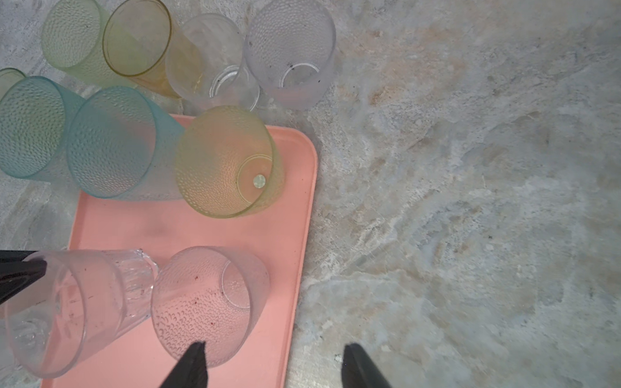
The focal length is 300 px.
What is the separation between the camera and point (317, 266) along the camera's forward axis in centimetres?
29.5

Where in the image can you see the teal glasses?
(111, 140)

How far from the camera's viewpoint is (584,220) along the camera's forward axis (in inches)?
10.76

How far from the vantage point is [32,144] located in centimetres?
21.4

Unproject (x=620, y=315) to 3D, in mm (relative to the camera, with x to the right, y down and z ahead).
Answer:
(237, 88, 265)

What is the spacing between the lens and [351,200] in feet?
0.975

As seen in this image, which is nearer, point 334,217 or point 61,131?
point 61,131

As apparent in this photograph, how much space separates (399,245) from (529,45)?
20.3cm

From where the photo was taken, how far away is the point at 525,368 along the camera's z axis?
0.268 m

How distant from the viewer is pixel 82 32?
0.267m

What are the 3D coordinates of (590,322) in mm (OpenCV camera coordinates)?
(218, 95, 267)

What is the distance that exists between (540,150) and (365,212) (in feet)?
0.507

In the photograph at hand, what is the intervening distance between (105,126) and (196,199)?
3.36 inches

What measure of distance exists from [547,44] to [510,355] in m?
0.252

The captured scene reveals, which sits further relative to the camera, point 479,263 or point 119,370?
point 119,370

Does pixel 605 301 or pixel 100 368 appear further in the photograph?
pixel 100 368

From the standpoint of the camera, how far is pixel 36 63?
36.4cm

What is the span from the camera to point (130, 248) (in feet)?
1.033
